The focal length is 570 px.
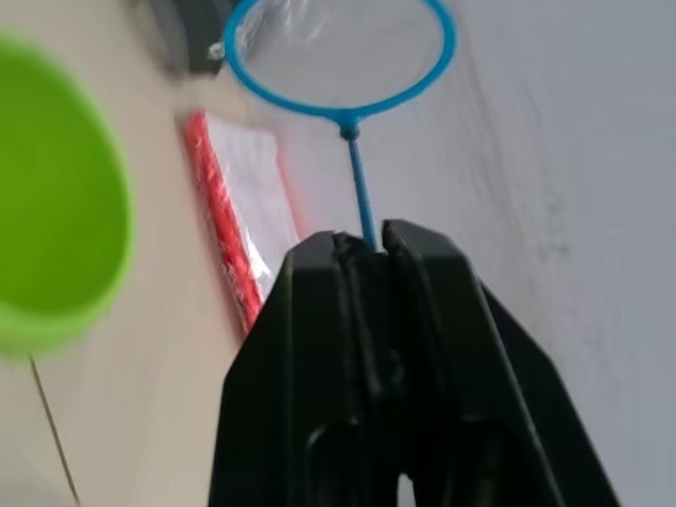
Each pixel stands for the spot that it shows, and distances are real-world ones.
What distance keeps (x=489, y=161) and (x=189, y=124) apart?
0.336m

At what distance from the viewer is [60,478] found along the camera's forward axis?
0.965 ft

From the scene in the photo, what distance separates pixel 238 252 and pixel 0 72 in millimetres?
294

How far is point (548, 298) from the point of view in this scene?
0.652m

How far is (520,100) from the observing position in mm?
617

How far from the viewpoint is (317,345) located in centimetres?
6.4

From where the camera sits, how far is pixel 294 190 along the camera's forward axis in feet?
2.249

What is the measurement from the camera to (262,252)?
20.99 inches

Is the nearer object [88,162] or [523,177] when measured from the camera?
[88,162]

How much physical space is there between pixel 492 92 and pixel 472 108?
0.030 meters

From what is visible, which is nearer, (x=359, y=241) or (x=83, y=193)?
(x=359, y=241)

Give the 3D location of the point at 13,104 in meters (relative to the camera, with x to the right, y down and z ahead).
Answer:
(-0.128, -0.059, 0.217)

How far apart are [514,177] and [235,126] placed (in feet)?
1.025

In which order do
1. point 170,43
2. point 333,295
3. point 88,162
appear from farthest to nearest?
point 170,43 → point 88,162 → point 333,295

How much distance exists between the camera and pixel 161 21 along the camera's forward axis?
1.654 feet

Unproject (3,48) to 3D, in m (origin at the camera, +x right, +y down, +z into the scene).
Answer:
(-0.121, -0.074, 0.198)

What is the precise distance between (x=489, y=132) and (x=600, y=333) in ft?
0.826

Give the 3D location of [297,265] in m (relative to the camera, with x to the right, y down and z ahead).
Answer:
(-0.005, 0.001, 0.074)

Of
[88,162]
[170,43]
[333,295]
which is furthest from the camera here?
[170,43]

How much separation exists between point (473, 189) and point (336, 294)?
613 millimetres

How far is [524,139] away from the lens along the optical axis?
62.8cm

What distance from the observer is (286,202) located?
2.150 feet

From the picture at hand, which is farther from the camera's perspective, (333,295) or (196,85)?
(196,85)
